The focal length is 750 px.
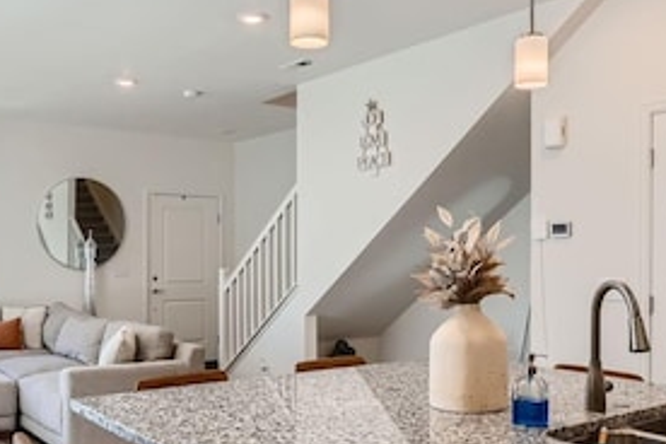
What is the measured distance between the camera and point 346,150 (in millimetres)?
5381

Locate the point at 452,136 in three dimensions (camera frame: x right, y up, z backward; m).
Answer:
(0.70, 0.51, -4.58)

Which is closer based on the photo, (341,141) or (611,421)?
(611,421)

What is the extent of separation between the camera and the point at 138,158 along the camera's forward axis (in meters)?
8.00

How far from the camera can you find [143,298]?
7963mm

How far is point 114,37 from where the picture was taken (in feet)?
14.8

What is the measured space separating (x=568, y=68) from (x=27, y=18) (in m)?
2.96

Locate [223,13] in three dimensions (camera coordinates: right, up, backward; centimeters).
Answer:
(-62, 114, -410)

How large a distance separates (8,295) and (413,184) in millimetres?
4428

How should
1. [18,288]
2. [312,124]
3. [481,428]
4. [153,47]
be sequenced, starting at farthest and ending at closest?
[18,288] → [312,124] → [153,47] → [481,428]

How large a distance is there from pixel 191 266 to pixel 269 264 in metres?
2.27

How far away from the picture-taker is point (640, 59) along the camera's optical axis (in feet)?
12.4

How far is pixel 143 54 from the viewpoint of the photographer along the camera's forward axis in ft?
16.0

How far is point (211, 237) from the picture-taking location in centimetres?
852

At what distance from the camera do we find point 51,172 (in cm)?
740

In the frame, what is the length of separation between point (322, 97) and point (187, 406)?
12.8ft

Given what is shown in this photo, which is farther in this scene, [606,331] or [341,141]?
[341,141]

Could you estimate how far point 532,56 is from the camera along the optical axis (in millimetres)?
2651

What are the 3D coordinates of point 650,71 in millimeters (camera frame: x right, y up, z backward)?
(1506, 718, -3755)

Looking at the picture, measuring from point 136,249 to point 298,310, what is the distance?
9.26ft

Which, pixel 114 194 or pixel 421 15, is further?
pixel 114 194

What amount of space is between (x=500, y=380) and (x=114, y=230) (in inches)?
251

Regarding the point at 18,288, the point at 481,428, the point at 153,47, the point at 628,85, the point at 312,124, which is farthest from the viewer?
the point at 18,288
